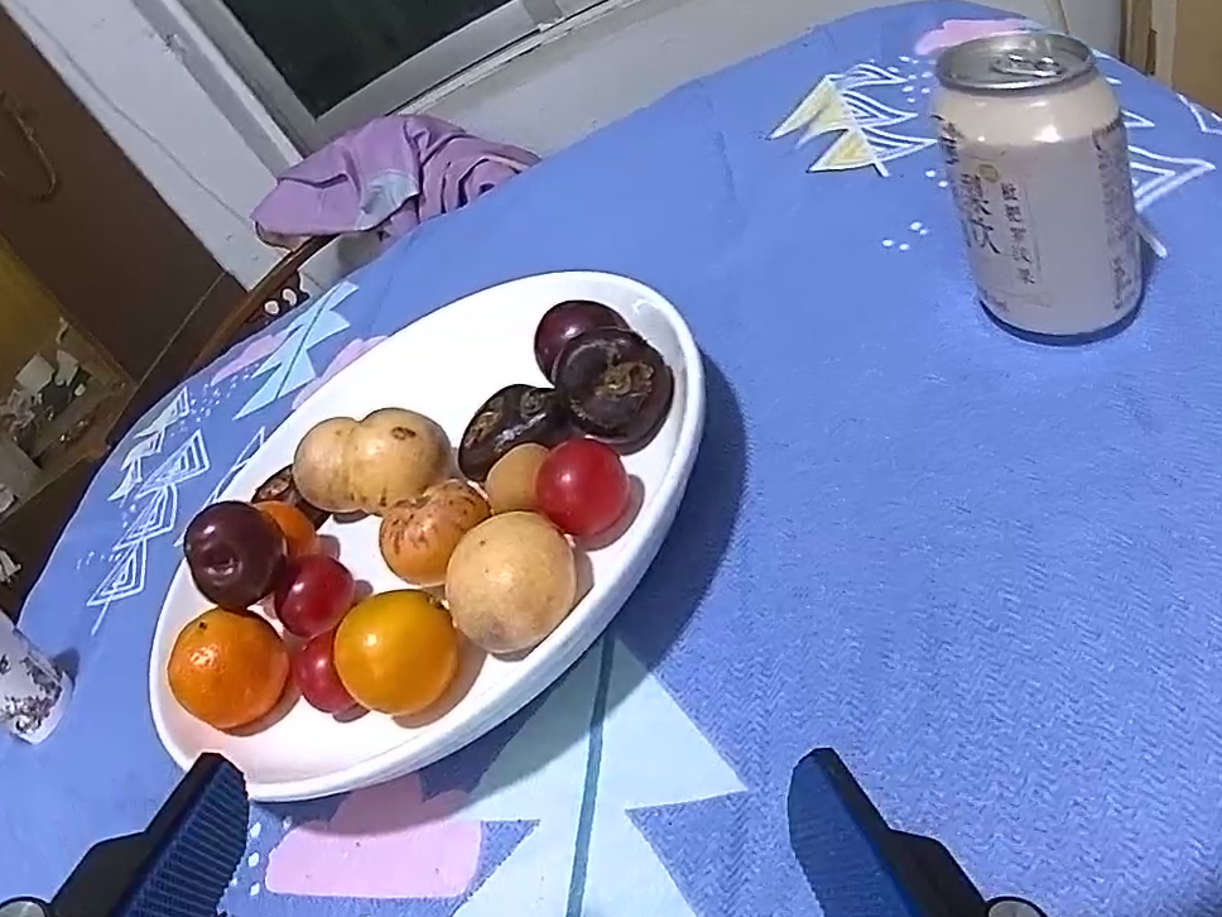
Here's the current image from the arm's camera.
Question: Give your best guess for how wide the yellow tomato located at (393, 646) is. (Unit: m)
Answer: 0.04 m wide.

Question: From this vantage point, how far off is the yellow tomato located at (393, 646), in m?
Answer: Looks like 0.23 m.

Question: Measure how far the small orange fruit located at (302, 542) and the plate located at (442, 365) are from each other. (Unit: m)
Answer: My estimate is 0.12 m.

